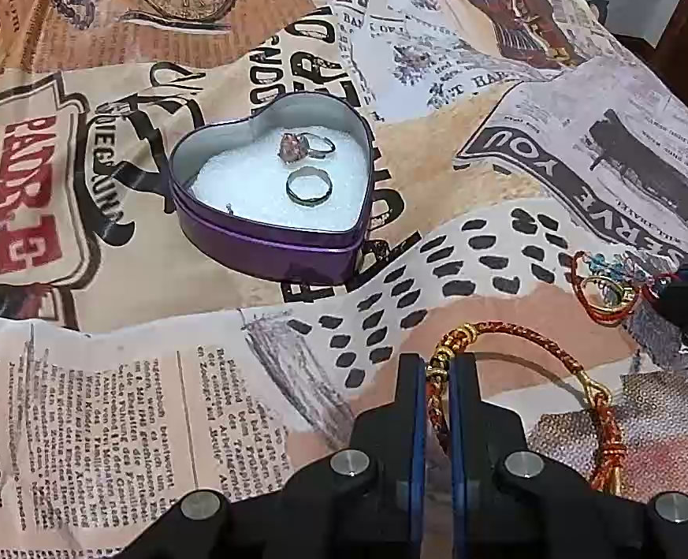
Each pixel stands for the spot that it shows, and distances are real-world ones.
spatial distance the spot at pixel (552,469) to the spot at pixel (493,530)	16 mm
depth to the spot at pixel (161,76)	394 mm
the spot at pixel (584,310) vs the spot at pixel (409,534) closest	the spot at pixel (409,534)
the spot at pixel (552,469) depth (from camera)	74 mm
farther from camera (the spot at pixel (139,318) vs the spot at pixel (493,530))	the spot at pixel (139,318)
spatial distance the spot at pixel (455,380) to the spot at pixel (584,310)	90 mm
